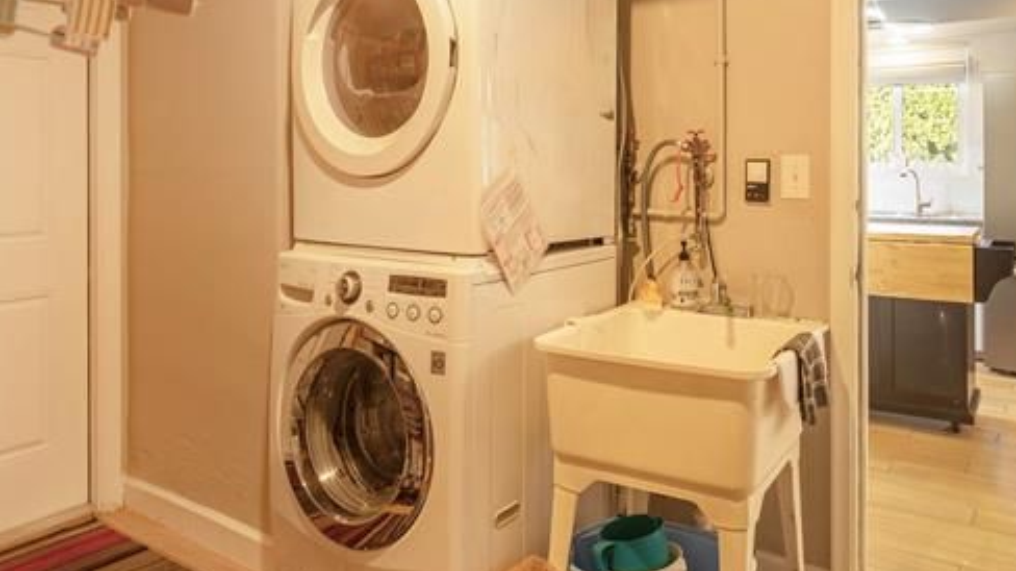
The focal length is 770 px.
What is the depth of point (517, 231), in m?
1.870
